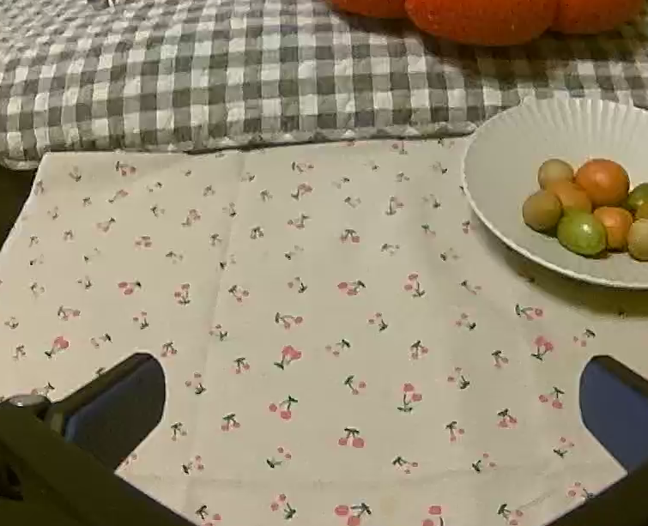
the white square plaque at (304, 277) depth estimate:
can't see any white square plaque
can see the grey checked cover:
yes
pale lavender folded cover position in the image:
no pale lavender folded cover in view
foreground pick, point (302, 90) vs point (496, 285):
point (496, 285)
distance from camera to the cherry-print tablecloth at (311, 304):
41.3 centimetres
